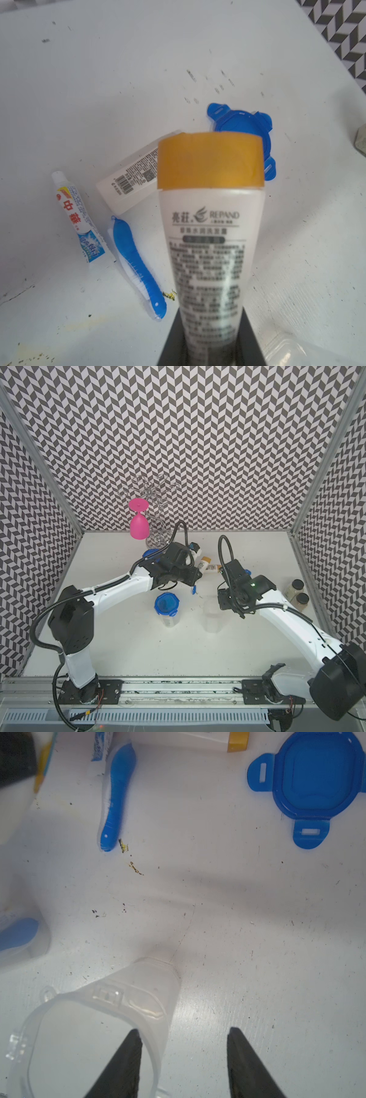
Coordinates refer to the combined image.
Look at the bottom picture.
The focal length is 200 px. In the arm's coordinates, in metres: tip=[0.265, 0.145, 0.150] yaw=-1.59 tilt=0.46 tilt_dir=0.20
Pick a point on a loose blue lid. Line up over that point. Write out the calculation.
Loose blue lid: at (315, 780)
Spot straight below the gripper: (188, 971)
Error right in the image: about 0.120 m
Error up in the image: about 0.180 m
Image right, in the arm's axes = (cos(yaw), sin(yaw)) = (cos(-1.59), sin(-1.59)) = (-0.019, -1.000)
Image up, in the arm's axes = (-sin(yaw), cos(yaw)) = (1.000, -0.019)
Move = error right * image right + error up * image up = 0.120 * (-0.019, -1.000) + 0.180 * (1.000, -0.019) = (0.178, -0.123) m
New position = tip + move = (0.265, 0.145) + (0.178, -0.123) = (0.443, 0.022) m
Length of the move = sqrt(0.178^2 + (-0.123)^2) = 0.216 m
Already lined up (within 0.02 m)? 0.216 >= 0.02, so no
